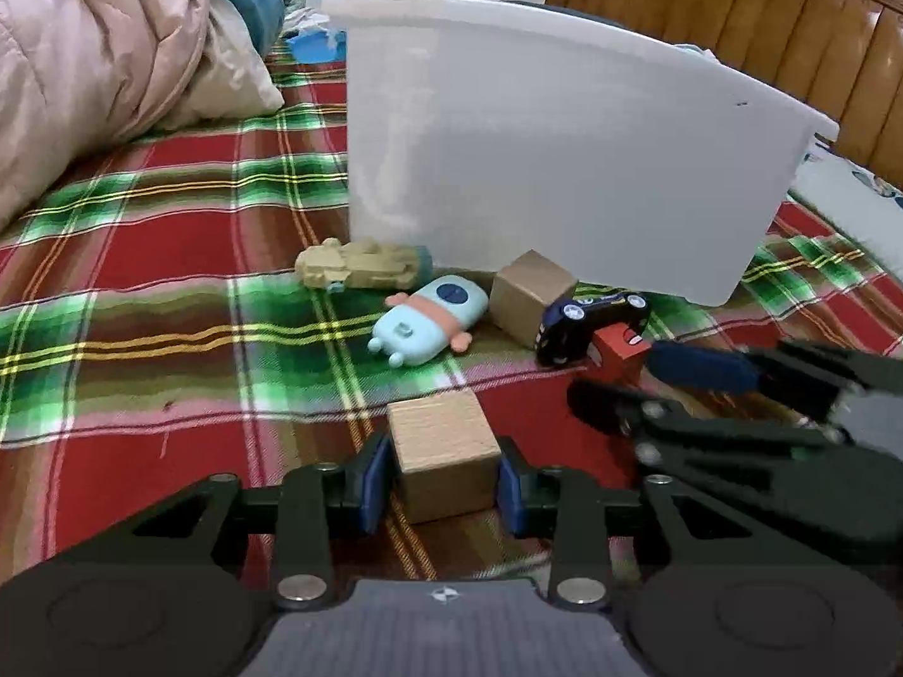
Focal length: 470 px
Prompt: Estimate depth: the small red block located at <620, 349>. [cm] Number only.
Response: 18.9

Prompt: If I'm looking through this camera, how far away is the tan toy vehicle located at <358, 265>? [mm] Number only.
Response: 215

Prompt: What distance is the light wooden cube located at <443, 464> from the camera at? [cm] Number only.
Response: 12.6

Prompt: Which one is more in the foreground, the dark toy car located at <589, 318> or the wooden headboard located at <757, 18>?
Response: dark toy car

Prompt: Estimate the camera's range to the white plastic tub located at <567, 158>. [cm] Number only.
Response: 20.0

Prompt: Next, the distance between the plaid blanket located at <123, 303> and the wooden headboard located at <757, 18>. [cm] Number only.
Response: 126.9

